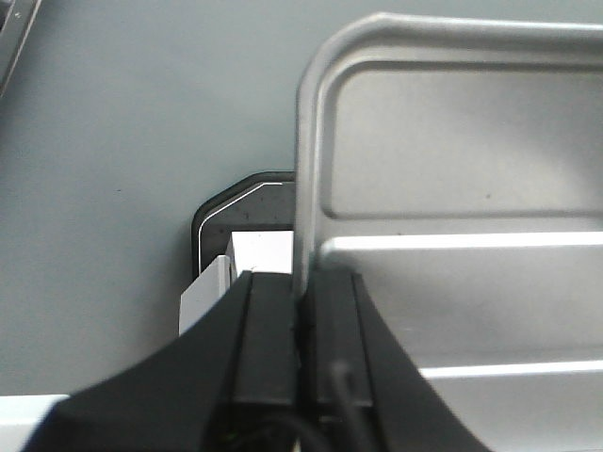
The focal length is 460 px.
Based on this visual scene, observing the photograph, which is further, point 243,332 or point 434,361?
point 434,361

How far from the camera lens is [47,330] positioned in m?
1.04

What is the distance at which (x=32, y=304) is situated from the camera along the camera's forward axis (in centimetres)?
101.7

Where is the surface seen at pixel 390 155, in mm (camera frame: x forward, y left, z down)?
(119, -25, -13)

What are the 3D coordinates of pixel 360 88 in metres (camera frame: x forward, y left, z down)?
(0.113, -0.017, -0.028)

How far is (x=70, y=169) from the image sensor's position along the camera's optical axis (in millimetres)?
927

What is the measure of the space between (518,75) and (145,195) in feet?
3.01

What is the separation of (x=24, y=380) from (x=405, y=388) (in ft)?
3.99

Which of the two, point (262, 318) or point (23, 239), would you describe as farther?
point (23, 239)

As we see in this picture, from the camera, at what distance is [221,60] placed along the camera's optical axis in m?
0.91

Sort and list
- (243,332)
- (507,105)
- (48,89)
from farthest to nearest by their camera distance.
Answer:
(48,89) > (507,105) > (243,332)

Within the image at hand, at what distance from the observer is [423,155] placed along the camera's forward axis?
0.12m

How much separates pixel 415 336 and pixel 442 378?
0.02 meters

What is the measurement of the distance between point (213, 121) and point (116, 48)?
220mm

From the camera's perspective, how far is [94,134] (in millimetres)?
903

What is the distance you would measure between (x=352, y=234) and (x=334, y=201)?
1.1cm

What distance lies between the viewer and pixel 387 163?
0.391 feet

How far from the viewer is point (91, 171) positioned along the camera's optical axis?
3.047 ft

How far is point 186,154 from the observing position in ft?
3.12

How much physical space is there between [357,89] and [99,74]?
34.66 inches

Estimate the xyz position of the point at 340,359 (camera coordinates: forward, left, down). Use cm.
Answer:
(8.7, -0.9, 2.9)

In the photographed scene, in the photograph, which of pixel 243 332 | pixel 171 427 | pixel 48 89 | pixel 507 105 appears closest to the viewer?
pixel 171 427
